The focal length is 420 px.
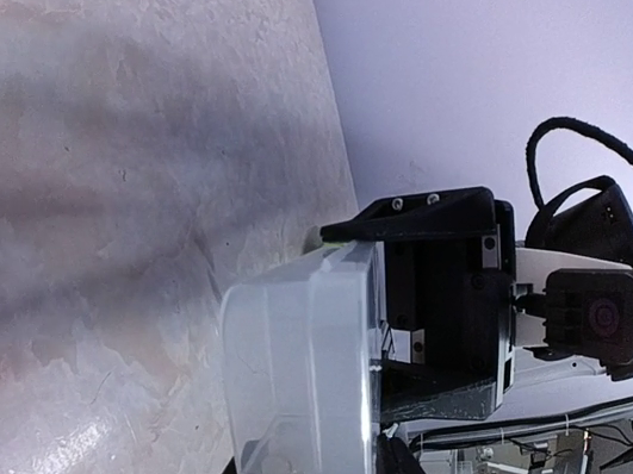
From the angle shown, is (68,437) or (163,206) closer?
(68,437)

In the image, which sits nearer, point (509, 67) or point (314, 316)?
point (314, 316)

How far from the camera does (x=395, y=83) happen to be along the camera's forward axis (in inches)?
29.03

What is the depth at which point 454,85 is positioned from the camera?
70.7 centimetres

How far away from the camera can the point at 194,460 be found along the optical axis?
19.6cm

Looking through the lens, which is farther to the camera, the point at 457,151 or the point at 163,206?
the point at 457,151

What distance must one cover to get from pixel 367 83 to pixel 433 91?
4.83 inches

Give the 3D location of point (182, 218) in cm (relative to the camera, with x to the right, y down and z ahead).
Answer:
(-7.6, -1.1, 23.3)

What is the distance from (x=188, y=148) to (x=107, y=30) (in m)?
0.09

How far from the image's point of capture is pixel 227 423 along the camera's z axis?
235 millimetres

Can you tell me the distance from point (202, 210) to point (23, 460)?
0.18 meters

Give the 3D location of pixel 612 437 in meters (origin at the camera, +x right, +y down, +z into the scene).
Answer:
(0.630, 0.422, 0.669)

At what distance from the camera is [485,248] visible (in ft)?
0.65

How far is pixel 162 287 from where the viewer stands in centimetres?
20.5

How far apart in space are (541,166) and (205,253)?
65.9 centimetres

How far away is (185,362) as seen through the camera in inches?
8.26

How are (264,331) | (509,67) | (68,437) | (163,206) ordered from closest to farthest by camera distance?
1. (264,331)
2. (68,437)
3. (163,206)
4. (509,67)

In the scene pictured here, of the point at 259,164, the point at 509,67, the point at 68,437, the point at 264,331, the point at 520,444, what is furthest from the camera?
the point at 520,444

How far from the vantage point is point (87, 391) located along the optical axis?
14.4 centimetres

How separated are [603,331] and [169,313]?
200 mm

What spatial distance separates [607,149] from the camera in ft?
2.10

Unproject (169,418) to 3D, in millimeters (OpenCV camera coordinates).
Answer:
(-73, 90, 187)

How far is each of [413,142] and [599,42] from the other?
1.402 ft
